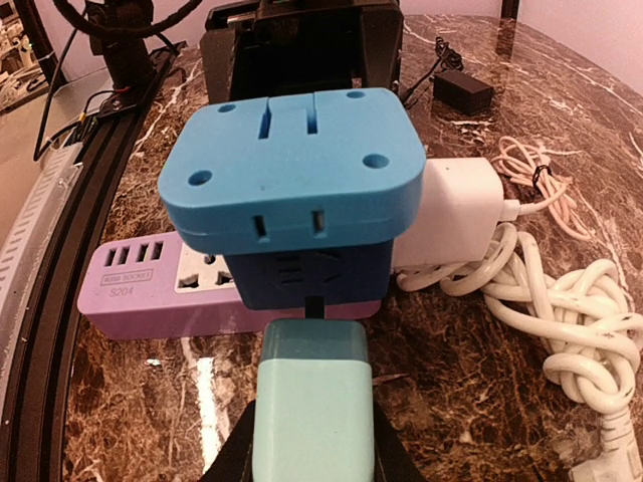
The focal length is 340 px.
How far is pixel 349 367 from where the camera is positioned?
0.072m

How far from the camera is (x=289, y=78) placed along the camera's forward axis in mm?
173

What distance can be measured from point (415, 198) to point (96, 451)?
0.183 meters

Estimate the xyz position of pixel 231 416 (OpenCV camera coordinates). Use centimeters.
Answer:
(-3.7, 7.9, 14.1)

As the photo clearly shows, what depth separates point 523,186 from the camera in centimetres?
21.8

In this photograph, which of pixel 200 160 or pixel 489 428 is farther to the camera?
pixel 489 428

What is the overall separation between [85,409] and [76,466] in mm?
33

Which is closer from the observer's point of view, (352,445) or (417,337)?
(352,445)

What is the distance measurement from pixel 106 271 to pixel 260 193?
13.8 centimetres

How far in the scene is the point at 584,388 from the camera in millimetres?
104

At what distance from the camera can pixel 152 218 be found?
23.3cm

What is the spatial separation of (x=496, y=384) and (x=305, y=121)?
140mm

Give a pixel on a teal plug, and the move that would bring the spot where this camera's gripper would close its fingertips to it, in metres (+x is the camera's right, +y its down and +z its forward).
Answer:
(313,401), offset (0.000, -0.019, -0.027)

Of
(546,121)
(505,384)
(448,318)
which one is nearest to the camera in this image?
(505,384)

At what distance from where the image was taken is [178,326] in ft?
0.526

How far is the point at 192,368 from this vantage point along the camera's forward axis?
15.8 cm

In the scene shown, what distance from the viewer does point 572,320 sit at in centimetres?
11.4

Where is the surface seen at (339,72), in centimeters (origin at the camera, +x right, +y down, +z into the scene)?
(1.5, -9.2, 17.1)
